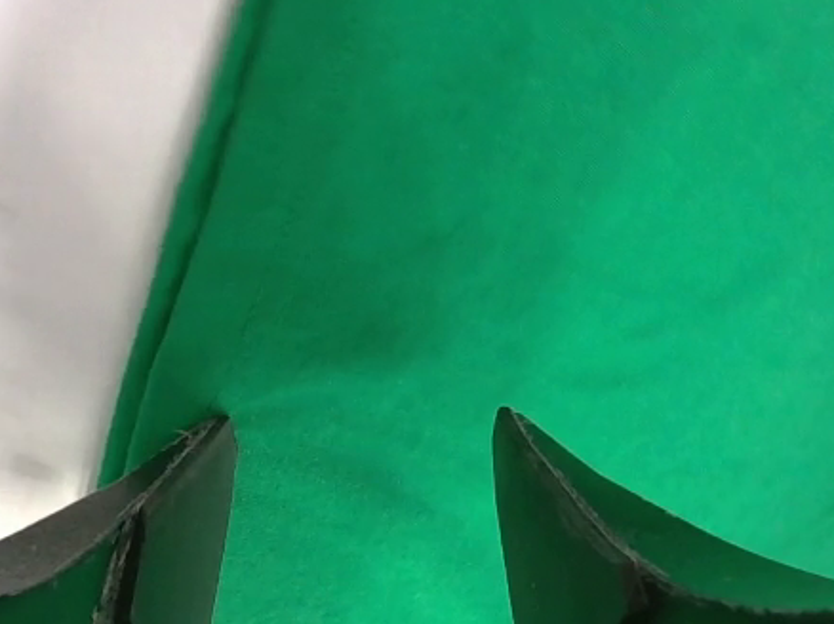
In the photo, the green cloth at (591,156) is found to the right of the gripper.
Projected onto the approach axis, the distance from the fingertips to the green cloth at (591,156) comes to 6.0 centimeters.
